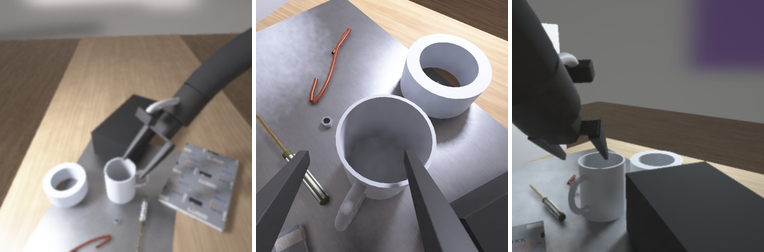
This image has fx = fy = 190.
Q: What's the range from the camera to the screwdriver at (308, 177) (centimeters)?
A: 20.3 centimeters
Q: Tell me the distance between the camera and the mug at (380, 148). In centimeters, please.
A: 23.3 centimeters
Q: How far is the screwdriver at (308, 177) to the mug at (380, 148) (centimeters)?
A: 8.8 centimeters
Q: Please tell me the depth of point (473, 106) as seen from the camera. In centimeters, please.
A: 27.7 centimeters
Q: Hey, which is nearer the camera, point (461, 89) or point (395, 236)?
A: point (395, 236)
